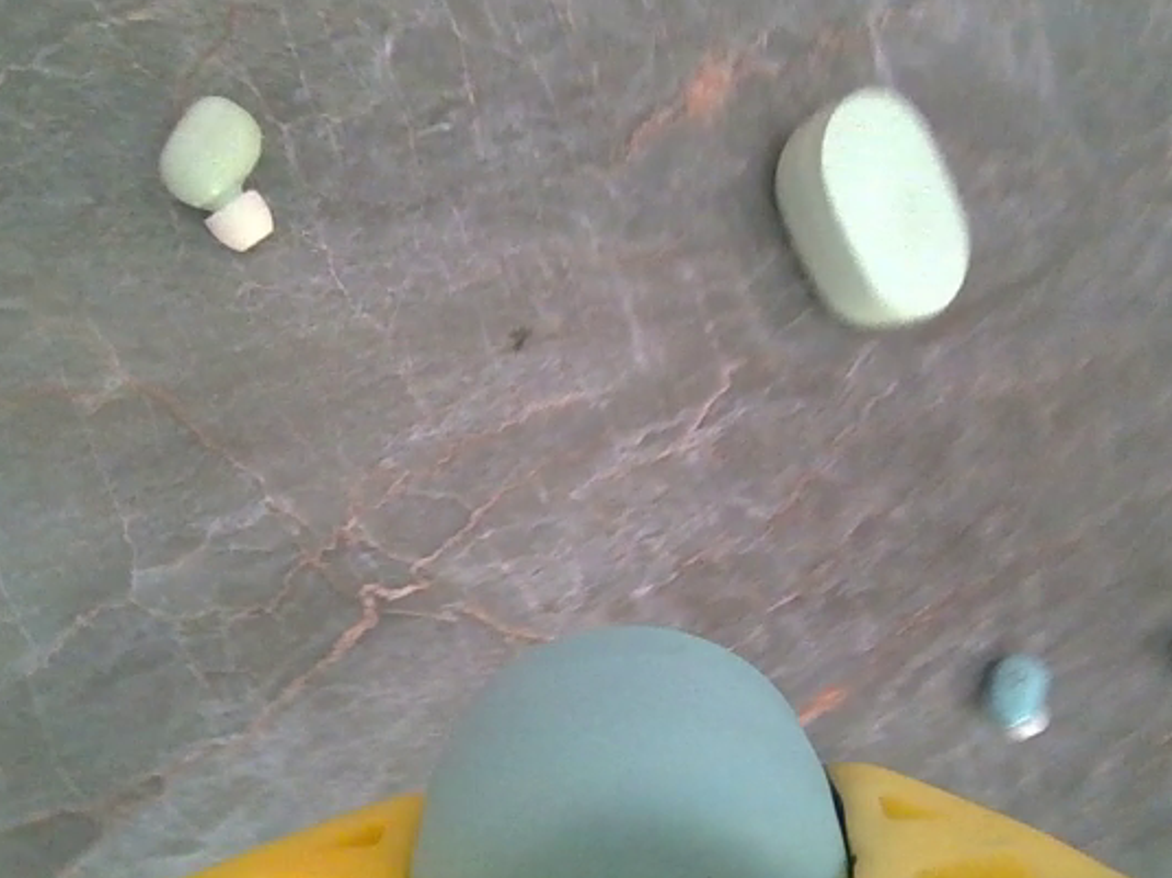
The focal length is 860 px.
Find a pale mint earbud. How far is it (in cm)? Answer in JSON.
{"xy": [209, 160], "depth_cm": 16.0}
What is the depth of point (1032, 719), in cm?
26.5
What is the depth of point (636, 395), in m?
0.21
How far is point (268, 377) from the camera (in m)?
0.18
